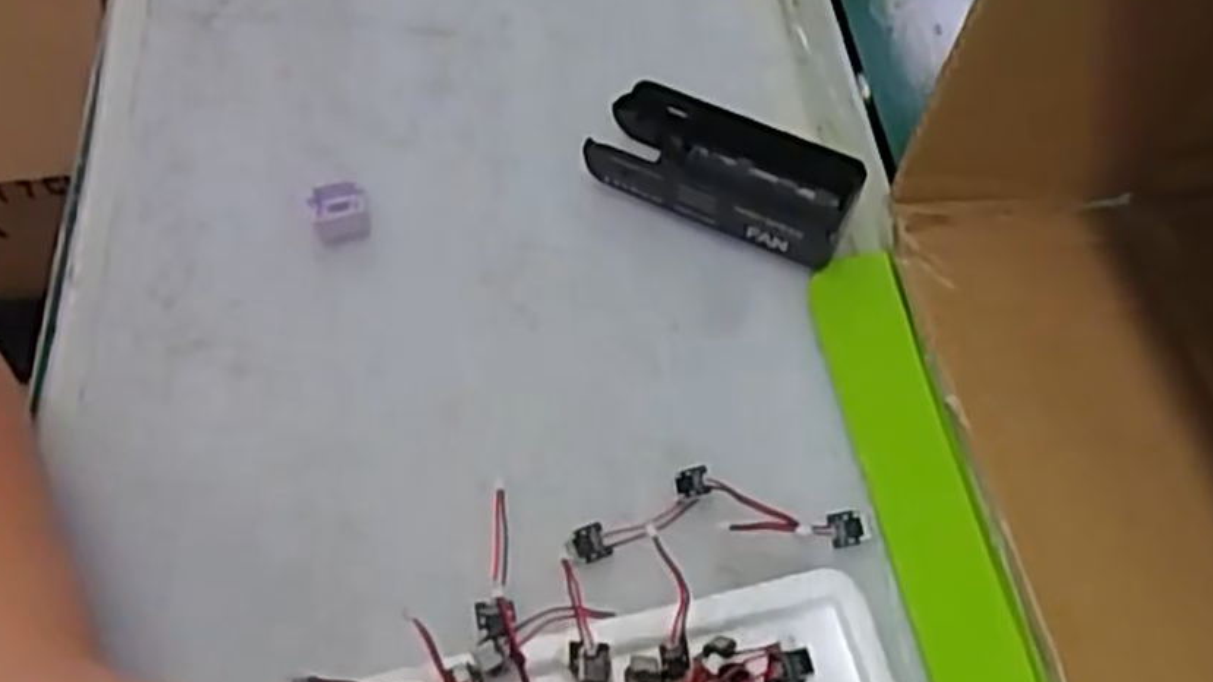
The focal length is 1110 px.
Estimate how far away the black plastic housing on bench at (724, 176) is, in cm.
45.8
